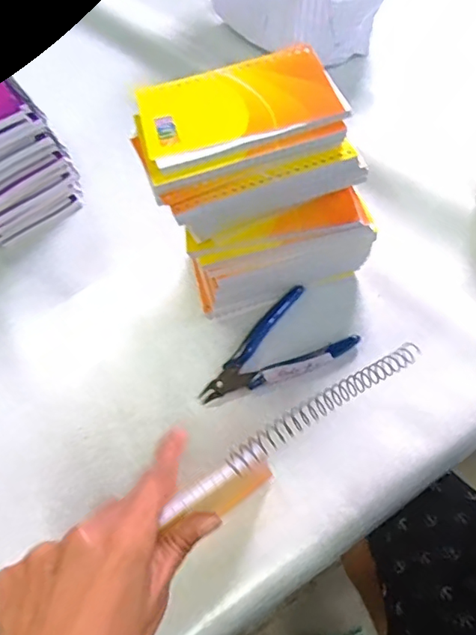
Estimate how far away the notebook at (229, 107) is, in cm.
36.2
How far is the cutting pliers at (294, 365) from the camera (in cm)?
41.5
